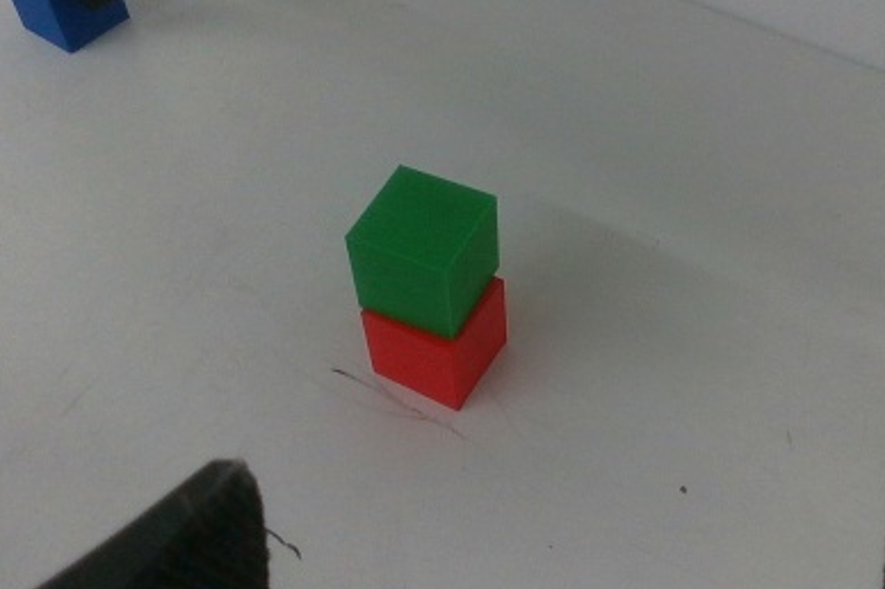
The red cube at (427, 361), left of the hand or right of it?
Left
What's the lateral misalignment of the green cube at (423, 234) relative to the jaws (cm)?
5 cm to the left
